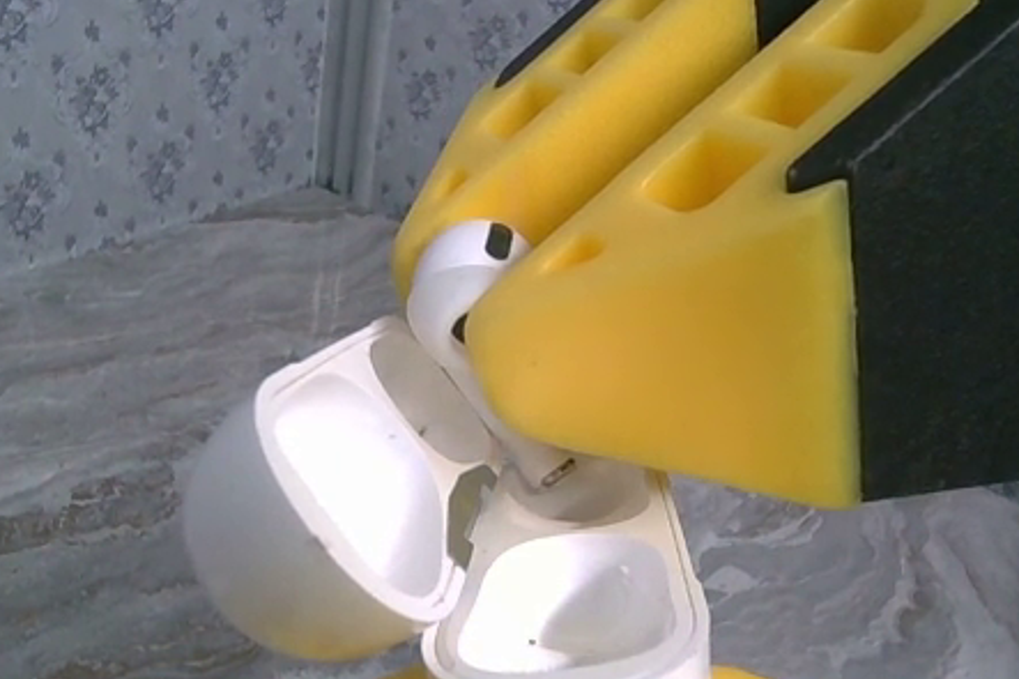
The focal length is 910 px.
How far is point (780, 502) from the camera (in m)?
0.577
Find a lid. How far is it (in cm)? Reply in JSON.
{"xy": [318, 496], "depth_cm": 6.0}
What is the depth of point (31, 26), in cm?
56.9
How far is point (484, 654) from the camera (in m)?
0.066
